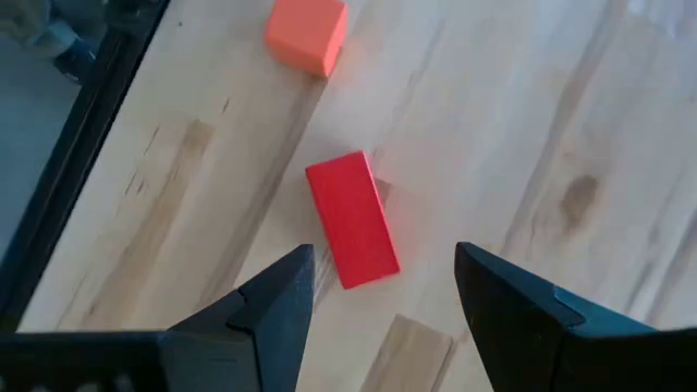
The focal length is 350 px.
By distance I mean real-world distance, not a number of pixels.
Q: how far apart the point at (53, 228) and the point at (306, 316)
No need to be exact. Reply in plain English.
A: The Euclidean distance from the point at (53, 228) to the point at (306, 316) measures 7 inches.
Q: Distance, the point at (335, 186) to the point at (13, 301)? No need to be exact. Reply in plain English.
A: A string stretched from the point at (335, 186) to the point at (13, 301) would measure 7 inches.
Q: Which is further into the scene, the point at (335, 186) or the point at (604, 206)? Reply in plain English.
A: Comparing the point at (604, 206) and the point at (335, 186), the more distant object is the point at (604, 206).
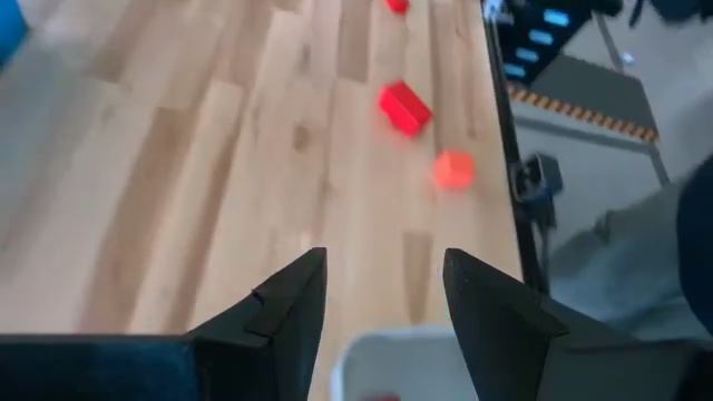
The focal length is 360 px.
Q: how far apart the point at (642, 90) and the point at (647, 58)
No need to be exact. Reply in plain English.
A: The Euclidean distance from the point at (642, 90) to the point at (647, 58) measures 14 inches.
Q: Distance, the point at (502, 295) to the point at (543, 138)? No need to be exact. Reply in plain English.
A: A string stretched from the point at (502, 295) to the point at (543, 138) would measure 74 inches.
Q: Which is further into the scene, the point at (402, 174) or the point at (502, 295)? Reply in plain English.
A: Comparing the point at (502, 295) and the point at (402, 174), the more distant object is the point at (402, 174).
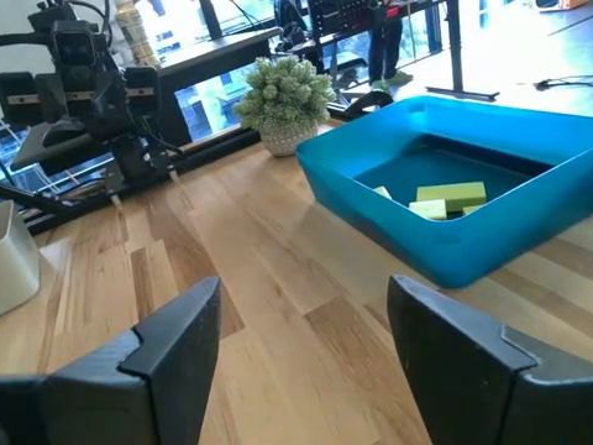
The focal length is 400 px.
Q: how far apart the point at (311, 365) and the point at (439, 367)
No need to be exact. Reply in plain English.
A: The Euclidean distance from the point at (311, 365) to the point at (439, 367) measures 8 inches.
Q: Distance, the point at (239, 135) to the point at (104, 254)? No need to be exact. Reply in plain English.
A: A string stretched from the point at (239, 135) to the point at (104, 254) would measure 14 inches.
Q: Which is further into the scene, the point at (311, 365) or the point at (561, 100)? Reply in plain English.
A: Comparing the point at (561, 100) and the point at (311, 365), the more distant object is the point at (561, 100).
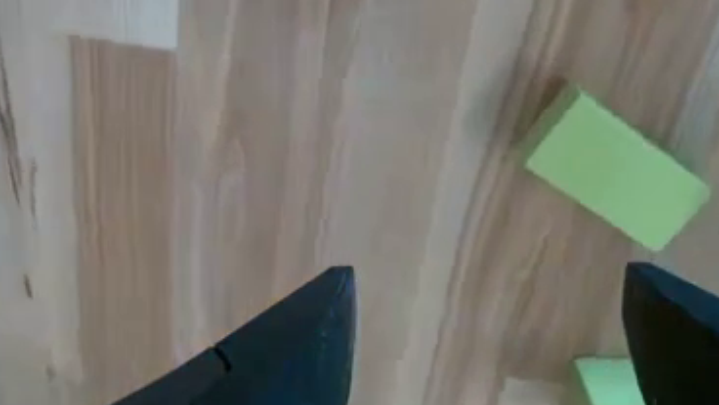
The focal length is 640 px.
Q: how far apart the point at (303, 274) and the point at (440, 145)
No need to be exact. Reply in plain English.
A: The Euclidean distance from the point at (303, 274) to the point at (440, 145) measures 3 inches.
Q: Distance, the point at (196, 339) to the point at (18, 77)? No need to be exact. Reply in plain English.
A: A string stretched from the point at (196, 339) to the point at (18, 77) would measure 4 inches.
Q: Which is further into the scene, the point at (196, 339) or the point at (440, 145)? Reply in plain English.
A: Comparing the point at (440, 145) and the point at (196, 339), the more distant object is the point at (196, 339).
